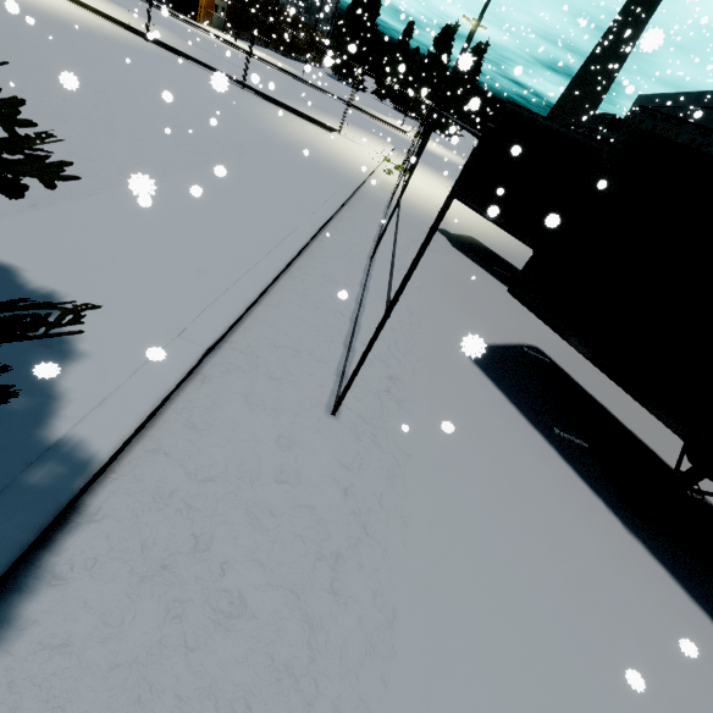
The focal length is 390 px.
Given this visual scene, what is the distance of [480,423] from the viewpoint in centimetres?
569

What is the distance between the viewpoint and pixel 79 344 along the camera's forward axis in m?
3.56

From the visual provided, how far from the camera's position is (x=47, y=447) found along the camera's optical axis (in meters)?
2.79

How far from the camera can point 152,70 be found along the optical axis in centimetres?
1433

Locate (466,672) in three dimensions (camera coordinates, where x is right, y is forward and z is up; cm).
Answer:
(85, 306, -244)

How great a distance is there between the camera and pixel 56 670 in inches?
82.9

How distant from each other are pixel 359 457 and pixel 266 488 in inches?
42.1

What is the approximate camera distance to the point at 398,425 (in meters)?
4.82

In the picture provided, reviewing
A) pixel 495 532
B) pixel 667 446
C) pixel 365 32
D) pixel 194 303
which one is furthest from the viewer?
pixel 365 32

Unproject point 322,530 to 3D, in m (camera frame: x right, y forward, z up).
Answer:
(-0.28, 3.32, -1.47)

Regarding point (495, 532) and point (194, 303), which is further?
point (194, 303)

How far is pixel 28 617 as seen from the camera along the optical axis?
87.3 inches

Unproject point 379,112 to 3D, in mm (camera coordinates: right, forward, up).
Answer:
(2594, 44455, 27928)

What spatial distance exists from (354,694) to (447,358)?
4.98m

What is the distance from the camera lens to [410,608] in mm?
3256

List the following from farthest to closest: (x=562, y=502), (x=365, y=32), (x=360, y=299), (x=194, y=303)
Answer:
1. (x=365, y=32)
2. (x=360, y=299)
3. (x=562, y=502)
4. (x=194, y=303)

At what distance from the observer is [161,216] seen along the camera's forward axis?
5988 millimetres

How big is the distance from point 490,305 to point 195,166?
7612 millimetres

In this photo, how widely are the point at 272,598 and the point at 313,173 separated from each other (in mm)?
11381

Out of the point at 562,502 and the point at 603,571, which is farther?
the point at 562,502

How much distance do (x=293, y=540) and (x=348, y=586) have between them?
553mm

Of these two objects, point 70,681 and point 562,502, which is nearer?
point 70,681

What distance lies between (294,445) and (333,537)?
959 millimetres
